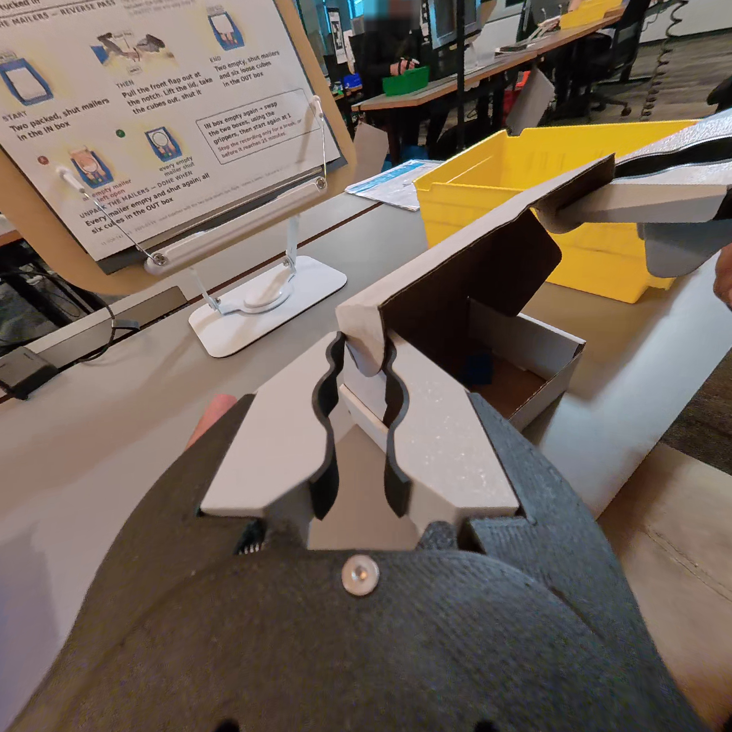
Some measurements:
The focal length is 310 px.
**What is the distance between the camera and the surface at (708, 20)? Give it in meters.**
About 4.071 m.

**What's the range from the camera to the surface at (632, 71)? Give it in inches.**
About 147.2 in.

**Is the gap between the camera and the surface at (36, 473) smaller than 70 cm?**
Yes.

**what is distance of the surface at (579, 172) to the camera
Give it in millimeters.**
About 147 mm.

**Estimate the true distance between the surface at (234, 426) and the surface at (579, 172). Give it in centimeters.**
About 18.7 cm.

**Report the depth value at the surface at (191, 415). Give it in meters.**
About 0.338 m.

